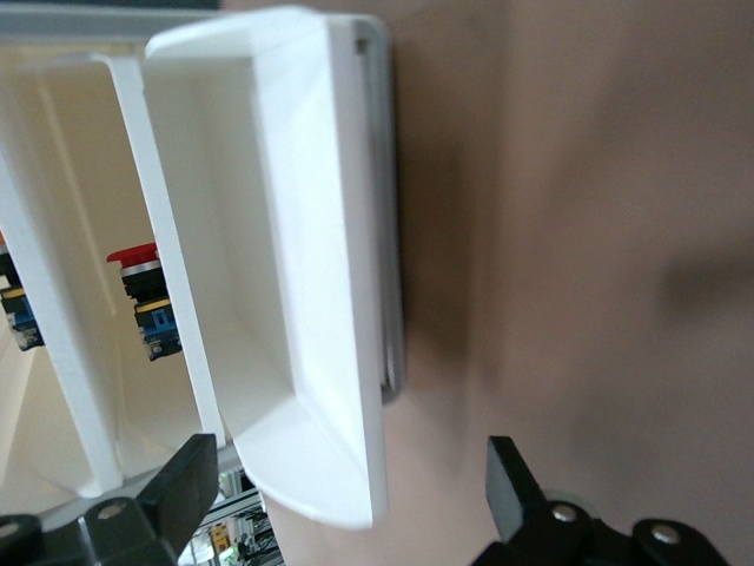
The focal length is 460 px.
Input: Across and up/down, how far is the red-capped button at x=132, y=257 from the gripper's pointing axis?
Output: It's 15.2 centimetres left and 7.0 centimetres up in the gripper's frame.
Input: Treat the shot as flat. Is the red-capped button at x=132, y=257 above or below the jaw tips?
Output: In the shot, the red-capped button at x=132, y=257 is above the jaw tips.
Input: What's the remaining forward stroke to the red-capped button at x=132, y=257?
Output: 13.9 centimetres from the fingertips.
